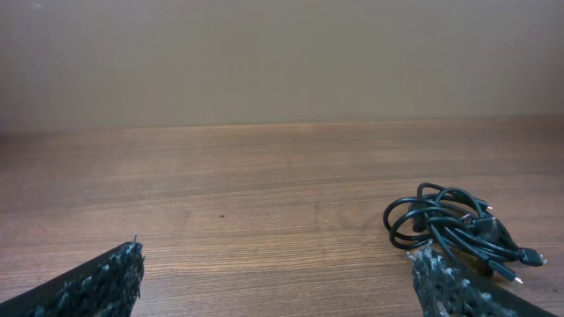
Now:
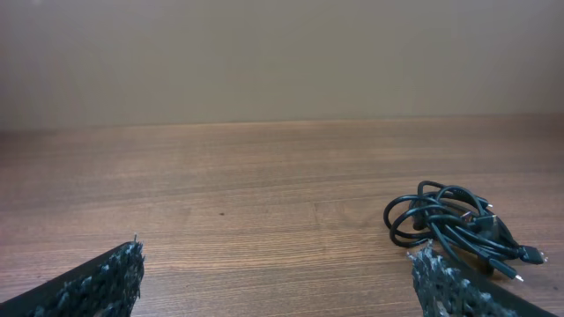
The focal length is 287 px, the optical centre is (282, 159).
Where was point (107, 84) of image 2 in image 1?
[108, 86]
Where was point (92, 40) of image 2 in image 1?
[93, 42]
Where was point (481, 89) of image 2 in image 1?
[481, 91]
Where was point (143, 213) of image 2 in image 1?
[143, 215]
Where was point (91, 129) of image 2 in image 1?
[91, 131]
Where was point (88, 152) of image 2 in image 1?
[89, 154]
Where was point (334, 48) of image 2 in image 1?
[334, 51]
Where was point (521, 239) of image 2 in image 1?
[520, 242]
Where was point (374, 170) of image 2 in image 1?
[374, 172]
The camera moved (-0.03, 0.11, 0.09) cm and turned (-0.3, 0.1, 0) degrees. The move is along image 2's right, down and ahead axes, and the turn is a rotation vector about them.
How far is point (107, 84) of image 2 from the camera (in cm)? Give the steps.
In image 1: (108, 86)
Lens distortion: small
Without the rotation = (108, 86) rotated by (0.3, -0.1, 0) degrees = (107, 84)
Disparity in x = 107 − 107 = 0 px, too small to triangulate
Estimated depth ≈ 56.2 cm
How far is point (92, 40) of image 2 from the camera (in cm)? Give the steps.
In image 1: (93, 42)
Lens distortion: small
Without the rotation = (93, 42) rotated by (0.3, -0.1, 0) degrees = (92, 40)
Disparity in x = 92 − 92 = 0 px, too small to triangulate
Estimated depth ≈ 51.9 cm
